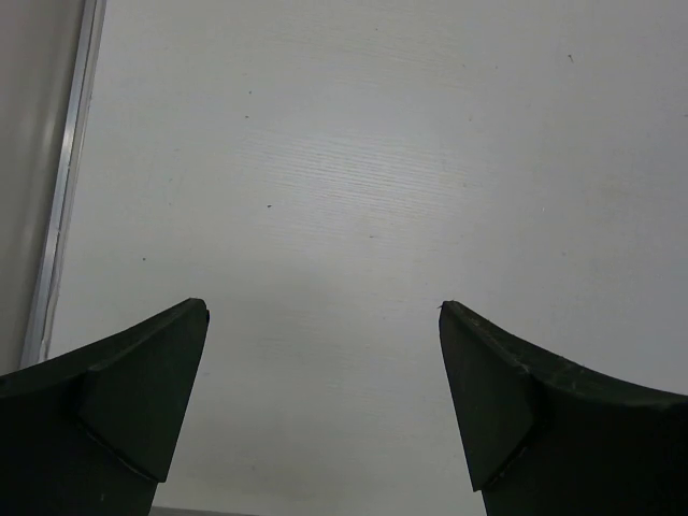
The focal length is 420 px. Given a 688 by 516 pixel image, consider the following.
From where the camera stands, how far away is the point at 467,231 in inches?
17.72

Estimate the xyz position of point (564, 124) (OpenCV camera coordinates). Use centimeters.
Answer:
(25.5, -15.4, 46.6)

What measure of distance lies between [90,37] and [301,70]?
0.219 m

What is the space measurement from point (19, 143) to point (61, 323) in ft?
0.598

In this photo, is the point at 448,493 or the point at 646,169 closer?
the point at 448,493

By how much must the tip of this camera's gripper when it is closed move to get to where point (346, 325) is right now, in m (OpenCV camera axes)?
(0.016, 0.048, 0.286)

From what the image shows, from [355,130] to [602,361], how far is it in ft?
1.203

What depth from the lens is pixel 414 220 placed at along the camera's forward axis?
0.446 metres

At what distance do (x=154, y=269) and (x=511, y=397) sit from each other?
40.0cm

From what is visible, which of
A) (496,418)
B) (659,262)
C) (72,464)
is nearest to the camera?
(72,464)

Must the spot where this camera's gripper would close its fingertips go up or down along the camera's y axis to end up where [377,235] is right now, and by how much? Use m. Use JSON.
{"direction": "up", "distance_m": 0.044}

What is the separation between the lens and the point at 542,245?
45.7cm

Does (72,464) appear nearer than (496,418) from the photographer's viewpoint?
Yes

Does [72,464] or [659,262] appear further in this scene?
[659,262]

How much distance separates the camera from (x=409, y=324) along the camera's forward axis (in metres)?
0.441

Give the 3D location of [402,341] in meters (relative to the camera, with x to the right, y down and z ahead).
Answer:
(0.069, 0.082, 0.439)

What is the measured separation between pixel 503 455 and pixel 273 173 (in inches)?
15.07

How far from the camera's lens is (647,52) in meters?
0.478

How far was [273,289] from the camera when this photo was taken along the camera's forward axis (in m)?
0.431

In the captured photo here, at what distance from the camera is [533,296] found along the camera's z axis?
453mm

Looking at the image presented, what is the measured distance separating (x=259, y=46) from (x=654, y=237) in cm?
48.1

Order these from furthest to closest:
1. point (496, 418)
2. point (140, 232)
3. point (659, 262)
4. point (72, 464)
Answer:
point (659, 262), point (140, 232), point (496, 418), point (72, 464)

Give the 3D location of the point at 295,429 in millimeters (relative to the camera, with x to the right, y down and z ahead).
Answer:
(-41, 170, 426)

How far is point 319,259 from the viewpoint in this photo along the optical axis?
1.430 feet

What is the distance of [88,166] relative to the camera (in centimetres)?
42.2

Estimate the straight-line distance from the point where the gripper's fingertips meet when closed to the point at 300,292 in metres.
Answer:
0.286

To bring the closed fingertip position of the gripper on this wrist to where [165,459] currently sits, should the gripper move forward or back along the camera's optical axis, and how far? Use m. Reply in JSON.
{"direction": "back", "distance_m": 0.032}
